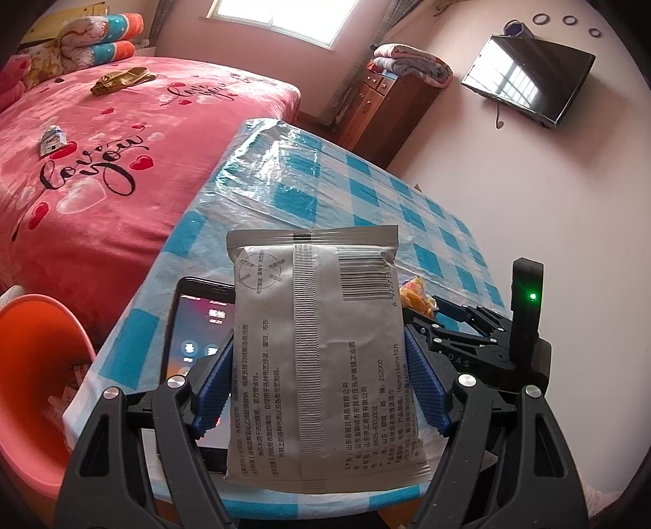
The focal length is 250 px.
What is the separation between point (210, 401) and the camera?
7.1 centimetres

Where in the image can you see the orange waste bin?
(37, 366)

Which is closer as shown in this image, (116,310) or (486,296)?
(116,310)

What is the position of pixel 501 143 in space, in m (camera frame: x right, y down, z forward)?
(0.769, -0.528, 0.768)

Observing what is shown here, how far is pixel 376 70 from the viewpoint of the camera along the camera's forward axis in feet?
5.21

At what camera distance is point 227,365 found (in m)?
0.09

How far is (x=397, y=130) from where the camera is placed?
151.4 cm

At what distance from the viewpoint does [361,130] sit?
1.58 meters

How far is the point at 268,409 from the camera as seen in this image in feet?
0.28

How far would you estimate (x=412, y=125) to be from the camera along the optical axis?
58.05 inches

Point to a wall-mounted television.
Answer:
(529, 90)

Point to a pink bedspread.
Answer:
[102, 163]

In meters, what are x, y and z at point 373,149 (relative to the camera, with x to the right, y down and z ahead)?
(0.370, -0.839, 1.635)

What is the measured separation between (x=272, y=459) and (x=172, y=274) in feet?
0.50

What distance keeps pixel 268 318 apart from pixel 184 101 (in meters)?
0.87

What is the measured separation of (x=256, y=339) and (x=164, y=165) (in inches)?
18.19

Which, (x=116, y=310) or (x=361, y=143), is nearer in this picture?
(x=116, y=310)

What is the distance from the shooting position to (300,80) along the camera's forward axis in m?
2.07

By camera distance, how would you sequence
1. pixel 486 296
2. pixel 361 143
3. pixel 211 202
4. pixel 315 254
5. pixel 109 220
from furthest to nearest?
1. pixel 361 143
2. pixel 486 296
3. pixel 109 220
4. pixel 211 202
5. pixel 315 254

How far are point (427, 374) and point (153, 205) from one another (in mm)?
412

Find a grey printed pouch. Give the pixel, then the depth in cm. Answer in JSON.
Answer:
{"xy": [322, 346], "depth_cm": 9.8}
